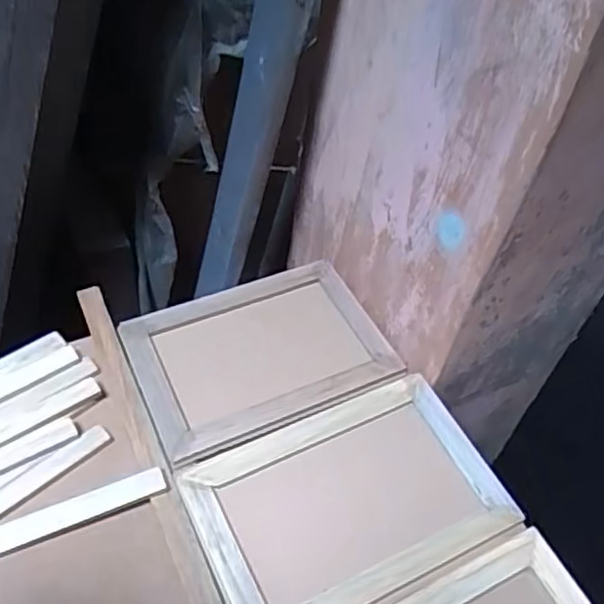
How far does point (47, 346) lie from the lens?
0.792 m

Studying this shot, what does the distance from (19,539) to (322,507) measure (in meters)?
0.305

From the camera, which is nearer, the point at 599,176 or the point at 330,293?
the point at 599,176

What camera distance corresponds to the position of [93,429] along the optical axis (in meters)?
0.726

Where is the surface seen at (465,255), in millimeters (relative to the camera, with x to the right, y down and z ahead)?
(160, -45, 648)

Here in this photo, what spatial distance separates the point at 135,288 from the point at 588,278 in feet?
2.403

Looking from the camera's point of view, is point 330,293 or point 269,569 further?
point 330,293

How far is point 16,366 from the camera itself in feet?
2.529

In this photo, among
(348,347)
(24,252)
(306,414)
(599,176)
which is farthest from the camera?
(24,252)

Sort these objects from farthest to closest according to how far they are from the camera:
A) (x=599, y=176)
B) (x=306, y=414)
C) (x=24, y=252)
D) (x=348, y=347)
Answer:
(x=24, y=252)
(x=348, y=347)
(x=306, y=414)
(x=599, y=176)

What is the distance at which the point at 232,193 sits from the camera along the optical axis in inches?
36.79

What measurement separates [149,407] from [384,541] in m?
0.295

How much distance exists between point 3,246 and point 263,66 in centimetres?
39.9

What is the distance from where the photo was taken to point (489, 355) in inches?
30.17

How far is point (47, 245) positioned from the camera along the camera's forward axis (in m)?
1.057

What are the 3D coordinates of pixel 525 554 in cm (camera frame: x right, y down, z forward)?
(21.8, 24.6, 64.1)

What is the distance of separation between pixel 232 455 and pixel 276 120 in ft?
1.357

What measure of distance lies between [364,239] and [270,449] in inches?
11.66

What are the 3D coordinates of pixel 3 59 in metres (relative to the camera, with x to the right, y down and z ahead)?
(-0.279, -0.227, 0.618)

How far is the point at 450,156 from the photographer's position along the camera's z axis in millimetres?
636

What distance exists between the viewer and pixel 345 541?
665 millimetres

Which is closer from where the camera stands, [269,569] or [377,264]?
[269,569]

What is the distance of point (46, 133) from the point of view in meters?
0.947
